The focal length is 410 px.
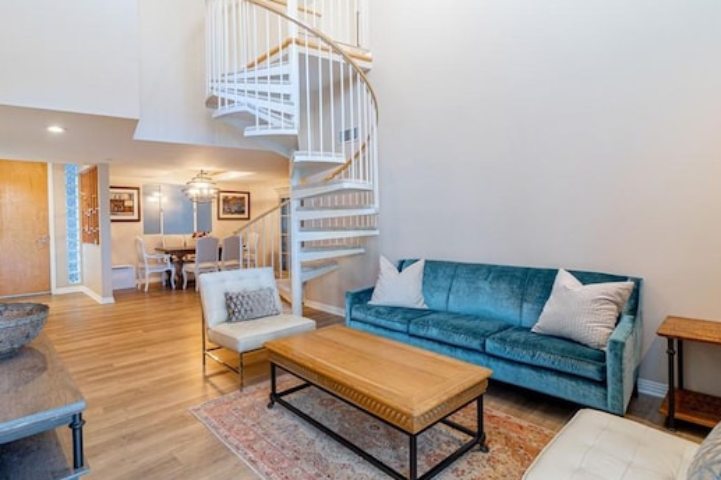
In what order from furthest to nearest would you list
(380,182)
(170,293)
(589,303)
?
(170,293) → (380,182) → (589,303)

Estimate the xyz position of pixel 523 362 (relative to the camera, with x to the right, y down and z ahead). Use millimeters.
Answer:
(1048, 782, 2730)

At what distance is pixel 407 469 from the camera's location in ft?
6.87

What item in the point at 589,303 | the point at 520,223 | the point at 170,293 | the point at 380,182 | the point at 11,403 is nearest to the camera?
the point at 11,403

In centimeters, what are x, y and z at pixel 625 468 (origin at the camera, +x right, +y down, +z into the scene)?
(91, 79, 149)

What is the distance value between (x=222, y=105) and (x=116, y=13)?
1.14 metres

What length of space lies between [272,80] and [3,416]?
3.36 meters

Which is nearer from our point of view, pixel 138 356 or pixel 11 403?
pixel 11 403

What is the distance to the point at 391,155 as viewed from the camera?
4.43 m

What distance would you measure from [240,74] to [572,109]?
283cm

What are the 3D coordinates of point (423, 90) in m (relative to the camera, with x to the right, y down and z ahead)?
(0.62, -1.51, 4.08)

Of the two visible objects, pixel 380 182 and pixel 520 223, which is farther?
pixel 380 182

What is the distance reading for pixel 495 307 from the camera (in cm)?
335

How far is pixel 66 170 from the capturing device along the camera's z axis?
7.09 metres

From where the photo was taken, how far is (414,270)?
12.6 ft

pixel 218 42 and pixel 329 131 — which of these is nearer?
pixel 218 42

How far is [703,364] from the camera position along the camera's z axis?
2761 mm

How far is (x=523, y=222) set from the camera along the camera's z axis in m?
3.46

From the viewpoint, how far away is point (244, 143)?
491 centimetres

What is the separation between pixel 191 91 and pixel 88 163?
2.79 metres

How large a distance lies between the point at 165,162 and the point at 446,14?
14.4 ft

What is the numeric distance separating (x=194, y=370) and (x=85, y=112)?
7.55ft

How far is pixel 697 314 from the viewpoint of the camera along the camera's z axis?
272 centimetres
